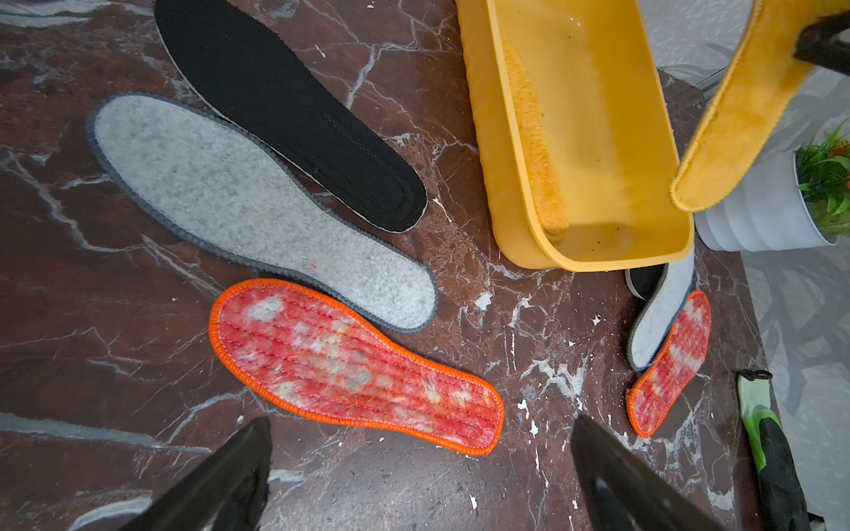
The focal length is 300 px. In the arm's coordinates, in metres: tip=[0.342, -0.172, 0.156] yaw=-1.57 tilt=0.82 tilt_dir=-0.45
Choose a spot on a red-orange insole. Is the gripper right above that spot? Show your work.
Red-orange insole: pixel (354, 367)
Spot straight below the gripper: (343, 383)
Offset right in the image ≈ 0.008 m
Offset up in the image ≈ 0.010 m
Image right, in the arm's axes = (cos(yaw), sin(yaw)) = (cos(-1.57), sin(-1.57)) = (0.001, -1.000)
Image up, in the arm's axes = (-sin(yaw), cos(yaw)) = (1.000, 0.001)
Move = offset right × image right + offset up × image up = 0.008 × (0.001, -1.000) + 0.010 × (1.000, 0.001) = (0.010, -0.008) m
Goal = tip + move = (0.342, -0.172) + (0.010, -0.008) = (0.352, -0.180) m
Distance to move = √(0.010² + (-0.008)²) = 0.013 m
Lined up (within 0.02 m)? 0.013 < 0.02, so yes
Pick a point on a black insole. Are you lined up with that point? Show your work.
Black insole: pixel (284, 109)
Spot straight below the gripper: (343, 383)
Offset right in the image ≈ -0.058 m
Offset up in the image ≈ 0.191 m
Image right, in the arm's axes = (cos(yaw), sin(yaw)) = (cos(-1.57), sin(-1.57)) = (0.001, -1.000)
Image up, in the arm's axes = (-sin(yaw), cos(yaw)) = (1.000, 0.001)
Move = offset right × image right + offset up × image up = -0.058 × (0.001, -1.000) + 0.191 × (1.000, 0.001) = (0.191, 0.058) m
Goal = tip + move = (0.342, -0.172) + (0.191, 0.058) = (0.533, -0.114) m
Distance to move = √(0.191² + 0.058²) = 0.200 m
Lined up (within 0.02 m)? 0.200 ≥ 0.02, so no
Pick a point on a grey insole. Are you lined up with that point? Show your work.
Grey insole: pixel (257, 211)
Spot straight below the gripper: (343, 383)
Offset right in the image ≈ -0.068 m
Offset up in the image ≈ 0.111 m
Image right, in the arm's axes = (cos(yaw), sin(yaw)) = (cos(-1.57), sin(-1.57)) = (0.001, -1.000)
Image up, in the arm's axes = (-sin(yaw), cos(yaw)) = (1.000, 0.001)
Move = offset right × image right + offset up × image up = -0.068 × (0.001, -1.000) + 0.111 × (1.000, 0.001) = (0.111, 0.068) m
Goal = tip + move = (0.342, -0.172) + (0.111, 0.068) = (0.453, -0.104) m
Distance to move = √(0.111² + 0.068²) = 0.130 m
Lined up (within 0.02 m)? 0.130 ≥ 0.02, so no
